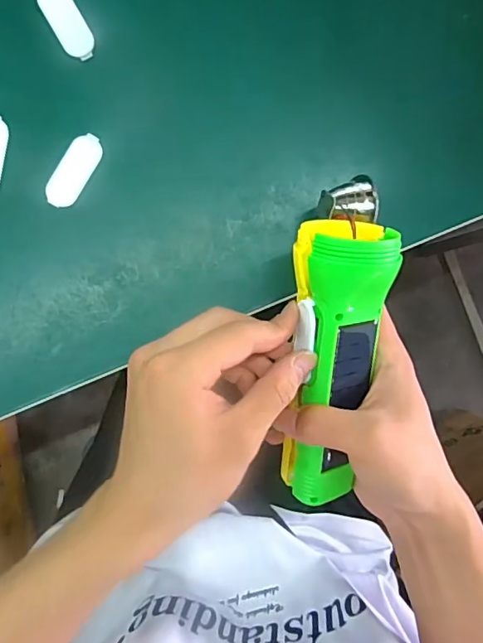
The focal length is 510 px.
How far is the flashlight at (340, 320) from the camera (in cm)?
29.0
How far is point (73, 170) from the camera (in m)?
0.32
